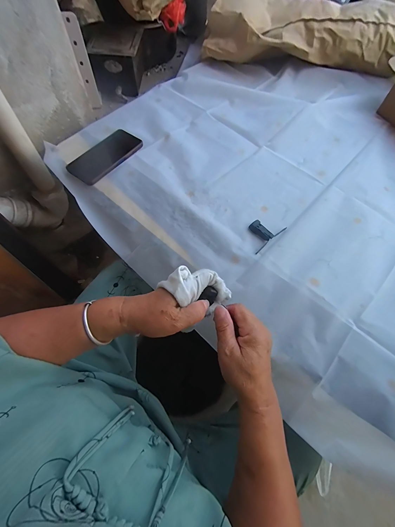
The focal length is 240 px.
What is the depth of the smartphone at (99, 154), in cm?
52.7
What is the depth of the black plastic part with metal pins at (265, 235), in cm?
44.7
